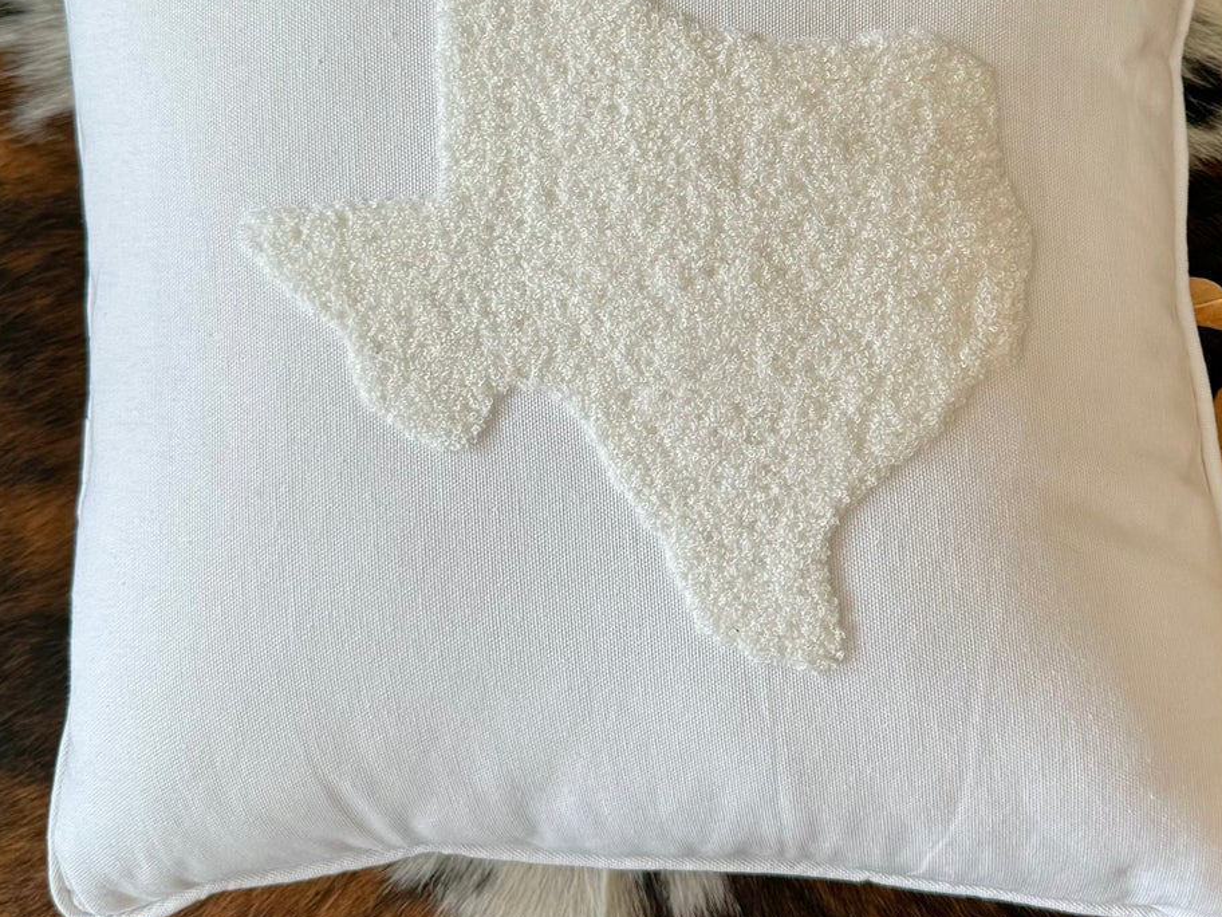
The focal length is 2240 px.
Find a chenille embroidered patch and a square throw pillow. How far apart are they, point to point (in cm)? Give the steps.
Chenille embroidered patch: pixel (680, 252), depth ≈ 66.4 cm
Square throw pillow: pixel (646, 286), depth ≈ 66.5 cm
Gap in the image plane ≈ 1.4 cm
Depth gap = 66.5 - 66.4 = 0.1 cm
Straight-line distance = √(gap in the image plane² + depth gap²) = √(1.4² + 0.1²) = 1.4 cm
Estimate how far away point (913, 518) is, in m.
0.661
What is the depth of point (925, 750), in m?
0.665
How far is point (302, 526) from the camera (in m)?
0.674
